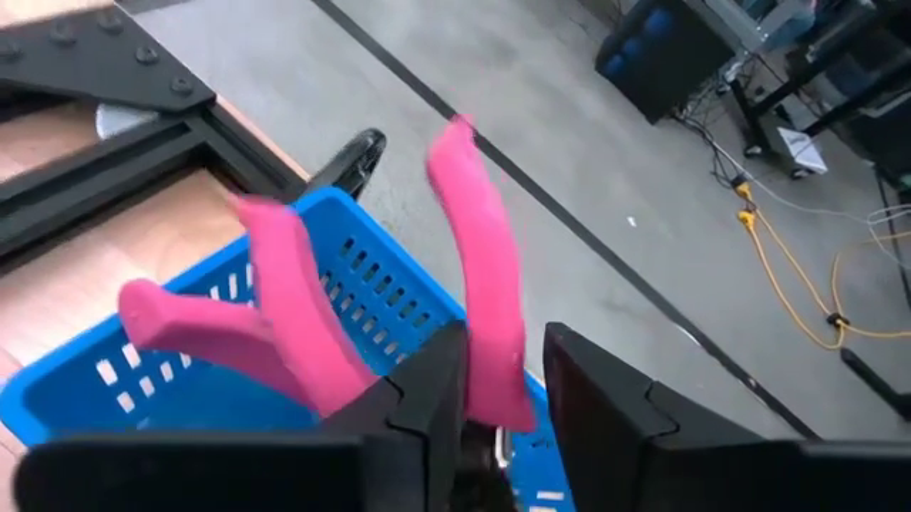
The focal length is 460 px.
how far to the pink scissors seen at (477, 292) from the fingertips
About 0.7 inches.
